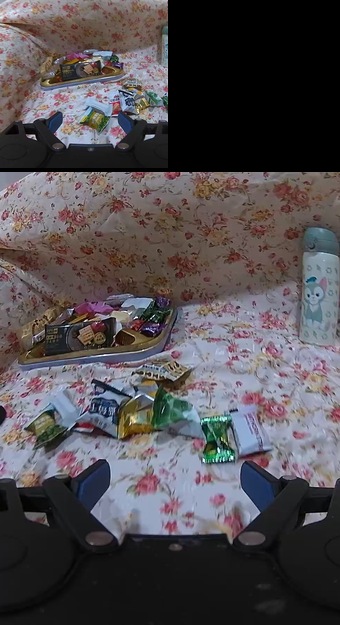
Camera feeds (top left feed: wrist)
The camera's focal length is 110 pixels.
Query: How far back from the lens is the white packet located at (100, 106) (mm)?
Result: 272 mm
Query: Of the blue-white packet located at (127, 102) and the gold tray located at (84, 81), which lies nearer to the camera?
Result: The blue-white packet
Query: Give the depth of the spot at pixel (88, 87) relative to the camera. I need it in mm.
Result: 351 mm
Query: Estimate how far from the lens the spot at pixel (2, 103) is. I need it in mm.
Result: 261 mm
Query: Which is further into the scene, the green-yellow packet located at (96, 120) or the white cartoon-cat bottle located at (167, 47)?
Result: The white cartoon-cat bottle
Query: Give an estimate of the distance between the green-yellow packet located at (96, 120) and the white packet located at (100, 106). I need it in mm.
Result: 45 mm
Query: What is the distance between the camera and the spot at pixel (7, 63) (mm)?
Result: 288 mm
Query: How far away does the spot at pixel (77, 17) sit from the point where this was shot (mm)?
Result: 361 mm
